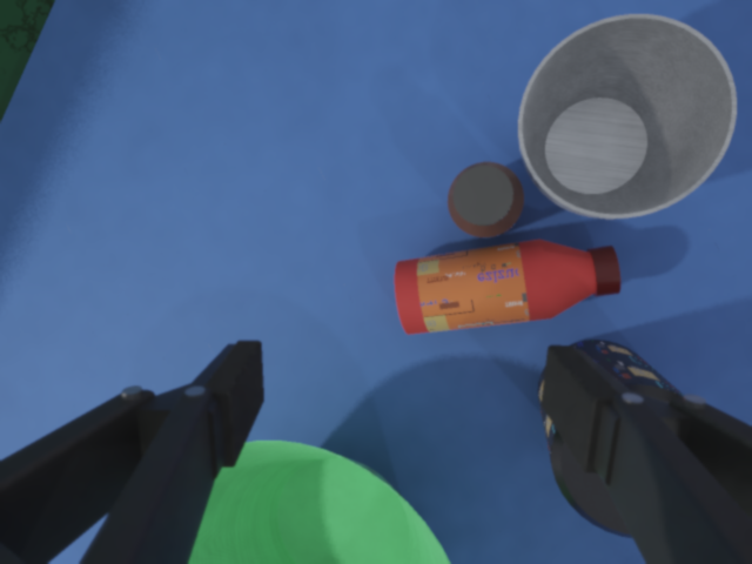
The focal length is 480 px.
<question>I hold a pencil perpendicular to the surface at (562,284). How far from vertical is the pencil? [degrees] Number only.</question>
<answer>27</answer>
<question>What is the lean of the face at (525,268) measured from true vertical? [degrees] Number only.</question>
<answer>67</answer>
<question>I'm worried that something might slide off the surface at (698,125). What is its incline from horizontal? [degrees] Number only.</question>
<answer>80</answer>
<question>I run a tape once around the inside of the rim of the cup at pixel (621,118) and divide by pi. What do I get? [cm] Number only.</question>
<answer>9.4</answer>
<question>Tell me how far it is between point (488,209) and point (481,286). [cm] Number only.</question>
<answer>5.8</answer>
